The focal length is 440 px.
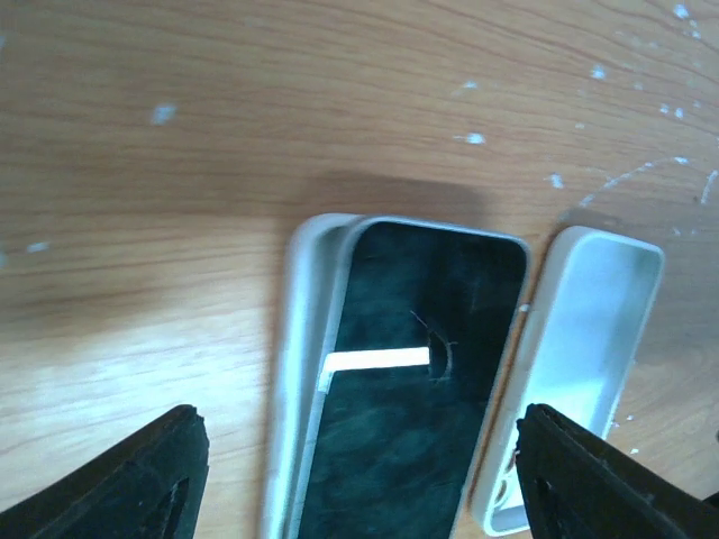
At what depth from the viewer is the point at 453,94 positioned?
14.9 cm

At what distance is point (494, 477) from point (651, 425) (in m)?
0.14

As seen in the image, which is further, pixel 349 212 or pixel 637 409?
pixel 637 409

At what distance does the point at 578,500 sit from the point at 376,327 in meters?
0.08

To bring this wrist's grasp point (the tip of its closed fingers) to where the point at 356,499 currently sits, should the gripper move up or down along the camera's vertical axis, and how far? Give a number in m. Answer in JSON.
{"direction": "down", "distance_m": 0.046}

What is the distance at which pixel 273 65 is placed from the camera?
12.1cm

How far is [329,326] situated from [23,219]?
8.2cm

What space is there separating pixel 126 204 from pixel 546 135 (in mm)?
153

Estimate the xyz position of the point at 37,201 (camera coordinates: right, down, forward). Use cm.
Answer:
(-7.7, -1.7, 10.5)

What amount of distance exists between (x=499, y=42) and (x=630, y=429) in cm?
24.3

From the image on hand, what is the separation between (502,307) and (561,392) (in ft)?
0.31

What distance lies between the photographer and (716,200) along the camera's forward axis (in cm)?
24.4

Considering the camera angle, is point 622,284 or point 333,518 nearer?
point 333,518

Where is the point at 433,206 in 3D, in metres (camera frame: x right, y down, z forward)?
(0.028, -0.023, 0.157)

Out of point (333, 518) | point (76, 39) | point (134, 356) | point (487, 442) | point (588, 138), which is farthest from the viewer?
point (487, 442)

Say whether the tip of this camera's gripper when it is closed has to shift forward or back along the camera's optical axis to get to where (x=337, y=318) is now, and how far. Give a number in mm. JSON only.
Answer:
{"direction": "forward", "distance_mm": 36}

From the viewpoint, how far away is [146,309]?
0.12 m

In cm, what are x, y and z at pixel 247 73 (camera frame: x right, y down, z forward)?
(-2.9, -5.3, 11.8)

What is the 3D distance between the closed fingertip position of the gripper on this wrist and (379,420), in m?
0.06

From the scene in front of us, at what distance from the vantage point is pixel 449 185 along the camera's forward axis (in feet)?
0.52

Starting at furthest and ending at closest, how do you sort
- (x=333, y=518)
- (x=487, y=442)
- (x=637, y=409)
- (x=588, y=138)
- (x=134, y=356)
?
(x=637, y=409) > (x=487, y=442) > (x=588, y=138) > (x=333, y=518) > (x=134, y=356)

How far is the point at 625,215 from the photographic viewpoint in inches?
8.26

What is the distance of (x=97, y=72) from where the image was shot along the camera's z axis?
0.10 m

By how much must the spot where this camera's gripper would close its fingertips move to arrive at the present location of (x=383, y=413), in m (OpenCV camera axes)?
(0.008, 0.013, 0.053)

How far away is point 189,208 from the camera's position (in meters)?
0.12

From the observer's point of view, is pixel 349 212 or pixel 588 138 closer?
pixel 349 212

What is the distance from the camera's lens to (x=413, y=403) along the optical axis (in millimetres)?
152
